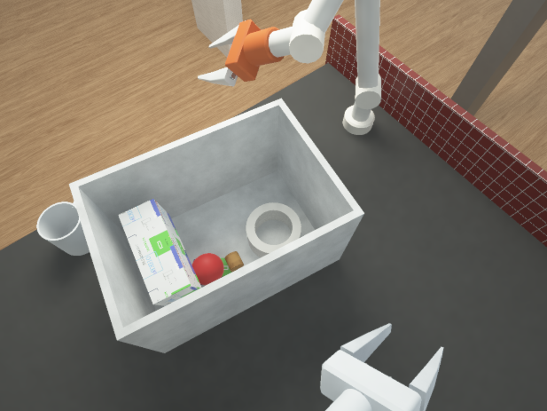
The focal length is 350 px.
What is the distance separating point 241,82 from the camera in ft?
7.240

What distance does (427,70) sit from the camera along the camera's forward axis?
226.0 cm

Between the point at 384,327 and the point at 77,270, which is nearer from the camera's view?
the point at 384,327

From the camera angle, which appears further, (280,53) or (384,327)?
(280,53)

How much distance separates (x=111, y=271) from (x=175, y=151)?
0.216 meters

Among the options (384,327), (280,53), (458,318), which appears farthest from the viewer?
(458,318)

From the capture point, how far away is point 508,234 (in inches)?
29.37

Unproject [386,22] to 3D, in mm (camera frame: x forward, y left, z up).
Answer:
(2474, -806, 1299)

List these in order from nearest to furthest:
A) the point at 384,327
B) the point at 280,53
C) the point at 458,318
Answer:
1. the point at 384,327
2. the point at 280,53
3. the point at 458,318

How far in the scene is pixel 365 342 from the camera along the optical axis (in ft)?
1.677

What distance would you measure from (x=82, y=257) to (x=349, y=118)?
673 mm

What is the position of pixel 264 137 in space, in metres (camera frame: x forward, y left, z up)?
(0.679, 0.017, 0.133)

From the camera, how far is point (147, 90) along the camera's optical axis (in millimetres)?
2178

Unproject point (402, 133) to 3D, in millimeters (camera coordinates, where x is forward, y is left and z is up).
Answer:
(867, -320, 179)

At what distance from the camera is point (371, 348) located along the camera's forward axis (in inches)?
20.80

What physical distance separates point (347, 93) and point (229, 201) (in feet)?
1.443

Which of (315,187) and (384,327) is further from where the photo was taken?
(315,187)

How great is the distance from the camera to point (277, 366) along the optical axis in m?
0.629

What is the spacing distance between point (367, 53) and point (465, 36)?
2.259m

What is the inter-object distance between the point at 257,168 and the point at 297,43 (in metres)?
0.280

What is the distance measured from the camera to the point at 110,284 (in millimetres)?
478

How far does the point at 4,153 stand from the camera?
195.9cm

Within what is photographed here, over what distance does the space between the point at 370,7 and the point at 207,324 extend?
24.19 inches
